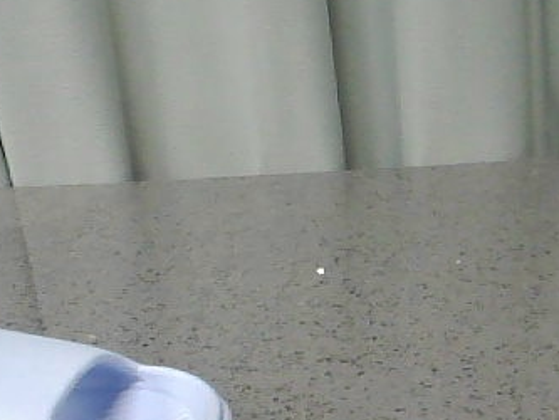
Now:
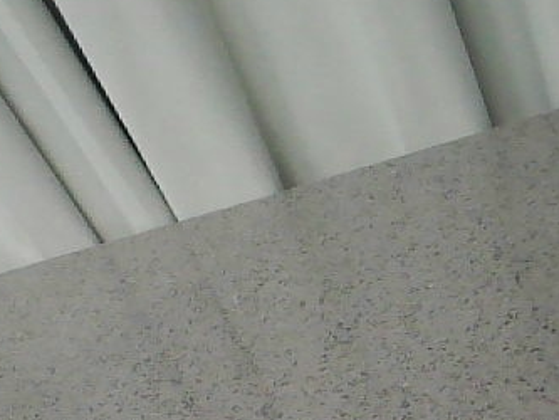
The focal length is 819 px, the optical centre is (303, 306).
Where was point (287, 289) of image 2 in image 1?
[106, 242]
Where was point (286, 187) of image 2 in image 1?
[136, 180]
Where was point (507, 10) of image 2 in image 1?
[381, 64]
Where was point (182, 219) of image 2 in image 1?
[18, 185]
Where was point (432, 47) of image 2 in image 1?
[307, 76]
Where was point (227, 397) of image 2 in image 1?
[5, 306]
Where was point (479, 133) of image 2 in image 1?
[333, 171]
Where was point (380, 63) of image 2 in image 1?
[256, 76]
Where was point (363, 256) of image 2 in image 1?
[193, 230]
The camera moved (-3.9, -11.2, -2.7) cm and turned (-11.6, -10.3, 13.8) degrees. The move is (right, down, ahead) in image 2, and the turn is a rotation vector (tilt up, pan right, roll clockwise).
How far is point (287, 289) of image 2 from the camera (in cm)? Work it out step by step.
In image 1: (106, 242)
Lens distortion: small
With the camera's turn undone = (106, 242) rotated by (11.6, 10.3, -13.8) degrees = (223, 108)
Shift in y = 108 - 289 = -181 px
Pixels from centre = 108 - 306 = -198 px
Depth = (focal length · move down - pixels from centre · move ahead) / shift = (819 · (-11.2) - (-198) · (-2.7)) / (-181) = (-9172.8 - 534.6) / (-181) = -9707.4 / (-181) = 53.6 cm
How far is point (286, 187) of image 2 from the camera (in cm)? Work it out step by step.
In image 1: (136, 180)
Lens distortion: small
With the camera's turn undone = (136, 180) rotated by (11.6, 10.3, -13.8) degrees = (234, 37)
Shift in y = 37 - 187 = -150 px
Pixels from centre = 37 - 306 = -269 px
Depth = (focal length · move down - pixels from centre · move ahead) / shift = (819 · (-11.2) - (-269) · (-2.7)) / (-150) = (-9172.8 - 726.3) / (-150) = -9899.1 / (-150) = 66.0 cm
